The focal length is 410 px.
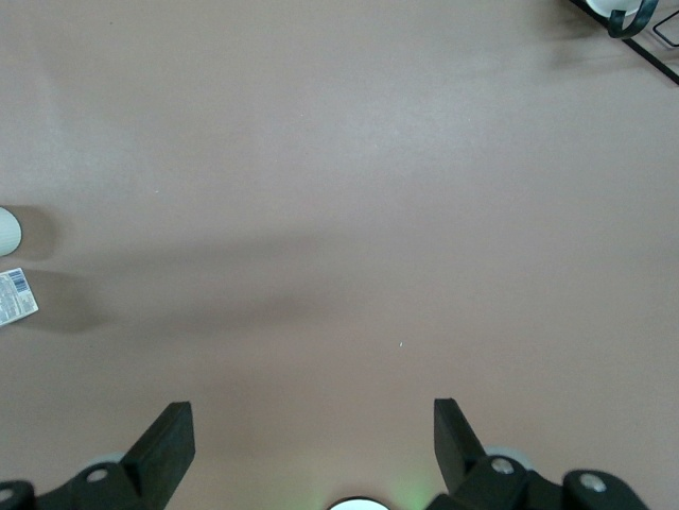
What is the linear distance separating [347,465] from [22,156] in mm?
707

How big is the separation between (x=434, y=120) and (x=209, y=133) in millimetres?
323

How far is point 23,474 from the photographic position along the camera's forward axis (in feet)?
2.32

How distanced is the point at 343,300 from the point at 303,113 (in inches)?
11.18

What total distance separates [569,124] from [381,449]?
0.59 metres

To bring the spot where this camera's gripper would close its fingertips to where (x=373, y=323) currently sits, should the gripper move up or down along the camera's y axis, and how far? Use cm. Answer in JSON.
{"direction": "down", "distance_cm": 4.6}

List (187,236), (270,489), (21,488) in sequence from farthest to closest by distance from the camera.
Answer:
(270,489) → (187,236) → (21,488)

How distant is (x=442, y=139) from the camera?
1.940 feet

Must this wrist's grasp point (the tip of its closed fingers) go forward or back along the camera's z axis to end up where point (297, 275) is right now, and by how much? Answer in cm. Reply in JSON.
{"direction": "forward", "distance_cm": 47.1}

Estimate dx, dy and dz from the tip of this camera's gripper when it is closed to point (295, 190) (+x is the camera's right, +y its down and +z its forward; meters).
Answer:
(-0.058, -0.157, 0.444)

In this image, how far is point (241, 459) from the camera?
27.79 inches

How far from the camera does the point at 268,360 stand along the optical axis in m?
0.67

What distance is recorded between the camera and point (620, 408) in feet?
2.24

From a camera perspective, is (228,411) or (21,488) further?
(228,411)

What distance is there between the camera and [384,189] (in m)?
0.61

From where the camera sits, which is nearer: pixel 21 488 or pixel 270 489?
pixel 21 488

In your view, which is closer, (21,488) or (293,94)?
(21,488)

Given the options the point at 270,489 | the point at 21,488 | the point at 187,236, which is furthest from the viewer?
the point at 270,489

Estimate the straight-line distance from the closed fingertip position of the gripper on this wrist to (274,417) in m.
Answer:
0.57

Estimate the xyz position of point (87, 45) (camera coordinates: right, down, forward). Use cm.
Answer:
(-35.3, -29.3, 56.4)

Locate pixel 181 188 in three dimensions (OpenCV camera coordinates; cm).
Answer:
(-23.7, -10.1, 60.7)

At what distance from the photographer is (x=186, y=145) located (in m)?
0.59

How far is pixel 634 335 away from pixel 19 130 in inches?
38.99

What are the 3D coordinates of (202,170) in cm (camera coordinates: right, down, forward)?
(-20.6, -12.6, 60.1)

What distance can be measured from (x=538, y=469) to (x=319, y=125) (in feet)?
2.23

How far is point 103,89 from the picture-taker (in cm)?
57.7

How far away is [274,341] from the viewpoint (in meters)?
0.66
